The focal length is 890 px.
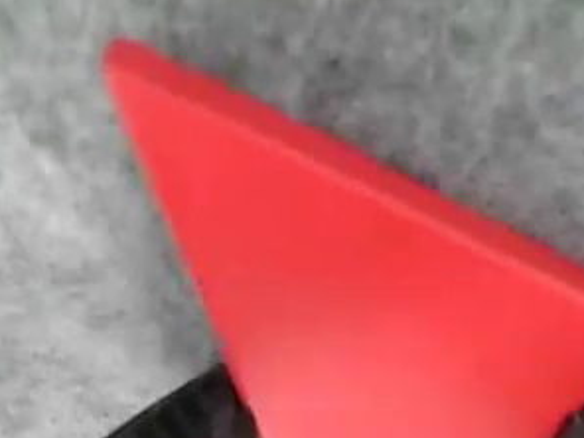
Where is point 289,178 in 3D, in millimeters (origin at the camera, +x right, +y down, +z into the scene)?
(0, -4, 93)

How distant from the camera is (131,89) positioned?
0.293 feet

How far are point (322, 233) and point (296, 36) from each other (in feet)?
0.068

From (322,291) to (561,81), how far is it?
1.32 inches

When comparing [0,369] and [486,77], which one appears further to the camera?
[0,369]

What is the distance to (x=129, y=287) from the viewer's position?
0.349ft

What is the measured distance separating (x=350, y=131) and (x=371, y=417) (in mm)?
35

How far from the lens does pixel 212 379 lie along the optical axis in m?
0.110

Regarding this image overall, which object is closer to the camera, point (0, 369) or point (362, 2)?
point (362, 2)

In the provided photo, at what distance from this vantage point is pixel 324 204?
0.308 ft

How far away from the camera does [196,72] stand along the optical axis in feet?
0.304

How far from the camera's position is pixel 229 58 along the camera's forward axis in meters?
0.092

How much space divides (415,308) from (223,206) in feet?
0.079

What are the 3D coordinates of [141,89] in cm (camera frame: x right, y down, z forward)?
(-1.5, -1.3, 8.9)

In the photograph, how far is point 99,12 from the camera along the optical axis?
0.297ft

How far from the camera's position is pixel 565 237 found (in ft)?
0.327
